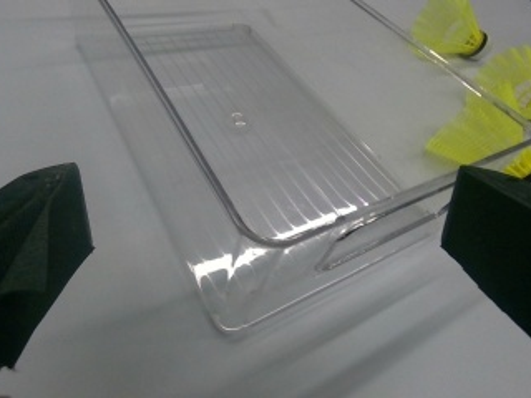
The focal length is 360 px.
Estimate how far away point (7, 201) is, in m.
0.07
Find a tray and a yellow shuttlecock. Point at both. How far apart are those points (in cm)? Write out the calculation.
Tray: at (281, 101), depth ≈ 27.5 cm
Yellow shuttlecock: at (447, 30), depth ≈ 36.8 cm
Gap in the image plane ≈ 20.5 cm
Depth gap = 36.8 - 27.5 = 9.3 cm
Total distance = √(gap in the image plane² + depth gap²) = √(20.5² + 9.3²) = 22.5 cm
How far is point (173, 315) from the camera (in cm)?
15.7
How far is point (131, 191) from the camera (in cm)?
19.6
